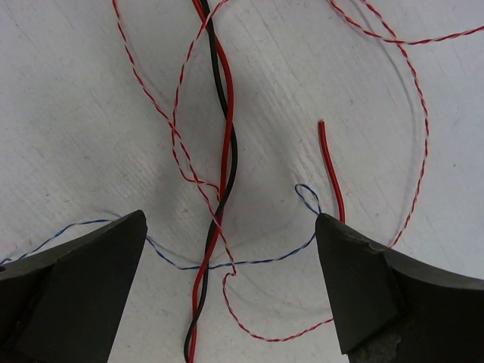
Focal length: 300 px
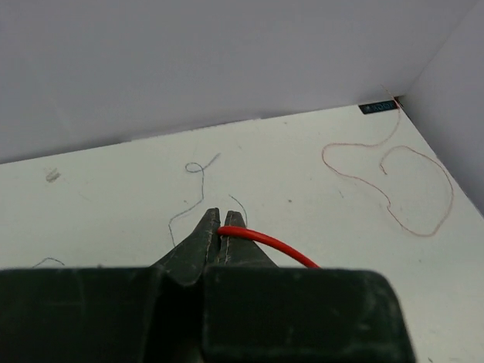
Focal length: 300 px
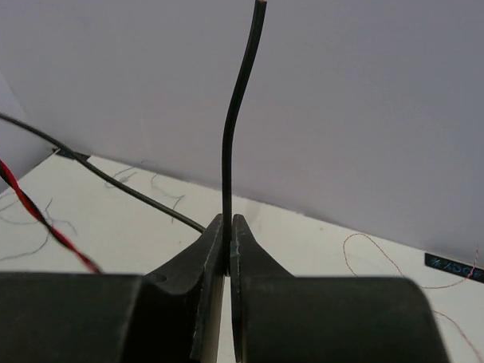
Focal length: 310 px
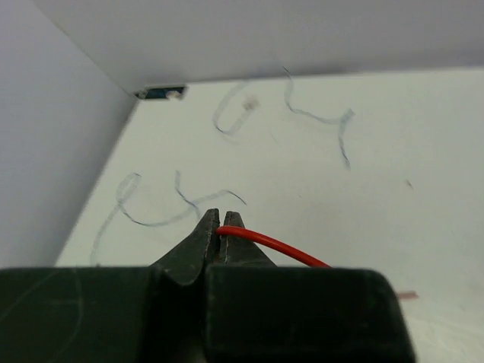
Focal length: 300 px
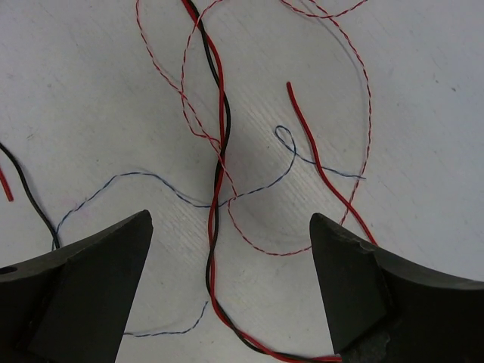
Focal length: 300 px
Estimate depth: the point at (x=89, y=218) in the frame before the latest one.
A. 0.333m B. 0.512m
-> B.
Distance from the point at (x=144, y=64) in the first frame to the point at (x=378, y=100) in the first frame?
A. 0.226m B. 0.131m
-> B.
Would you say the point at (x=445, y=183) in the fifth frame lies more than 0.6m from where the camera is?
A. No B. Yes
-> A.
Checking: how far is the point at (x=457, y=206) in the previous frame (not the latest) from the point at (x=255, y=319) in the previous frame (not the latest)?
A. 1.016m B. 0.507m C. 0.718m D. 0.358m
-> D.
